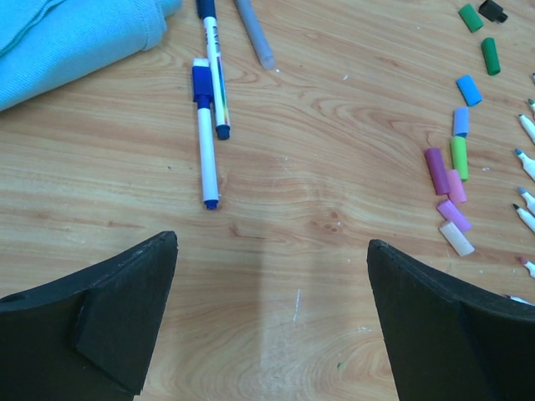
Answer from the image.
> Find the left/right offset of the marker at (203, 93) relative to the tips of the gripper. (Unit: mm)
51 mm to the left, more or less.
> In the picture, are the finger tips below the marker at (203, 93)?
Yes.
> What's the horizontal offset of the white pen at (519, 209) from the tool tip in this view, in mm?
Around 234 mm to the right.
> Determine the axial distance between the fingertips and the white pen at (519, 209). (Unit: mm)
Around 117 mm forward.
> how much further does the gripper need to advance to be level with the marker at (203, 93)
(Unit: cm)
About 12.3 cm along the axis.
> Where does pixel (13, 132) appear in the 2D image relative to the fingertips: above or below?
Pixel (13, 132) appears above the fingertips in the 2D image.
